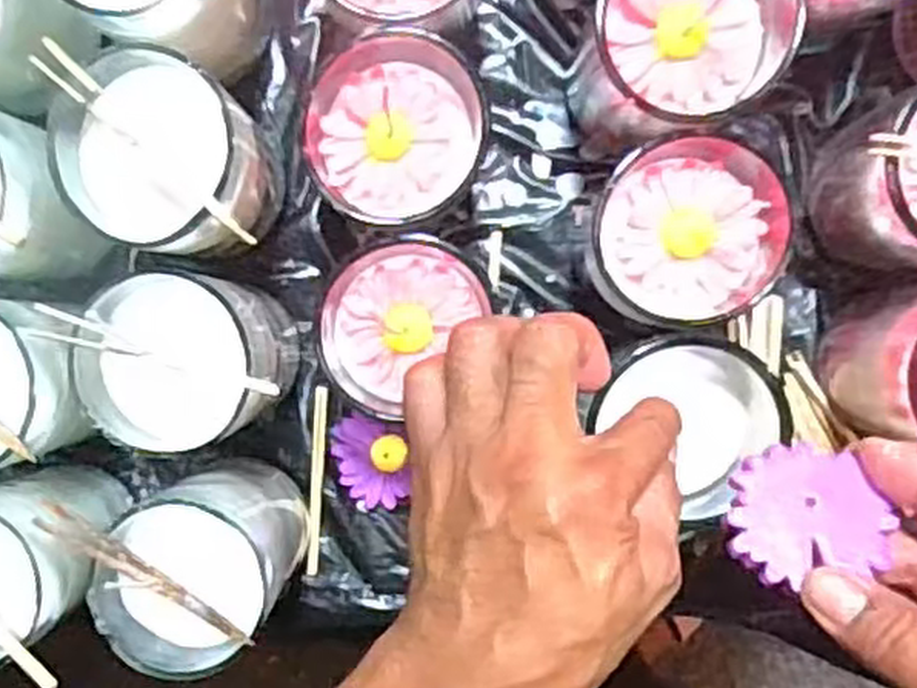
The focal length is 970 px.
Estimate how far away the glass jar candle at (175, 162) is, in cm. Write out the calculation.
Edges: (50, 150), (270, 150)
Real size ≈ 9.0 cm
Size in the image = 270 − 50 = 220 px
Depth = focal length × real size / size in the image = 970 × 9.0 / 220 = 39.7 cm
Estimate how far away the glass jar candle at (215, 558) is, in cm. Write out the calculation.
Edges: (195, 474), (195, 679)
Real size ≈ 8.7 cm
Size in the image = 679 − 474 = 205 px
Depth = focal length × real size / size in the image = 970 × 8.7 / 205 = 41.2 cm
